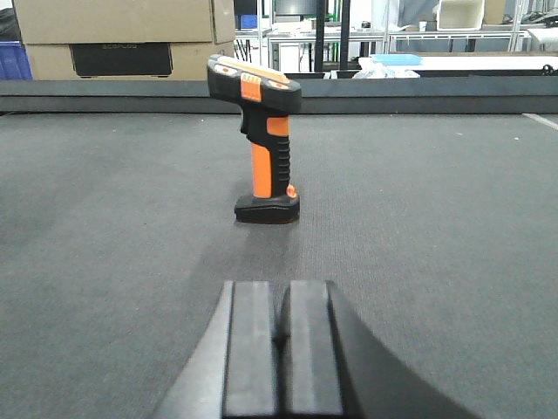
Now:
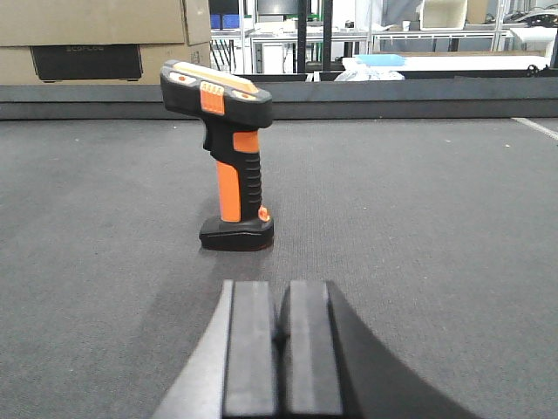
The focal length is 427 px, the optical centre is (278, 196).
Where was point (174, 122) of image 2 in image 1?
[202, 116]
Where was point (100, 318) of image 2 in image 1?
[156, 272]
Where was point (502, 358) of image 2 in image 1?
[498, 306]
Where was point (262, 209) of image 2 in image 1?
[290, 187]
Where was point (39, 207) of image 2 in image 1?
[89, 186]
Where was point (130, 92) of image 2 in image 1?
[161, 87]
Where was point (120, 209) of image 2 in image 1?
[161, 189]
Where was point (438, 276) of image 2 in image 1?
[446, 245]
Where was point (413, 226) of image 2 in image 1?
[425, 205]
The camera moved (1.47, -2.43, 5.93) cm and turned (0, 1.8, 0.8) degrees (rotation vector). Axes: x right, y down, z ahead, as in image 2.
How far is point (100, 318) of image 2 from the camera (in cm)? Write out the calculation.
Match in image 1: (156, 272)
Lens distortion: small
With the camera's turn undone = (156, 272) rotated by (0, -1.8, -0.8) degrees = (142, 275)
Shift in y = 275 − 318 = -43 px
Pixels from centre = 275 − 196 = 79 px
Depth = (focal length × move down − pixels from centre × move ahead) / shift = (427 × (-2.43) − 79 × 5.93) / (-43) = (-1037.61 − 468.47) / (-43) = -1506.08 / (-43) = 35.0 cm
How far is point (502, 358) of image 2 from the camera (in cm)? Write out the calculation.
Match in image 1: (498, 306)
Lens distortion: small
With the camera's turn undone = (498, 306) rotated by (0, -1.8, -0.8) degrees = (483, 301)
Shift in y = 301 − 358 = -57 px
Pixels from centre = 301 − 196 = 105 px
Depth = (focal length × move down − pixels from centre × move ahead) / shift = (427 × (-2.43) − 105 × 5.93) / (-57) = (-1037.61 − 622.65) / (-57) = -1660.26 / (-57) = 29.1 cm
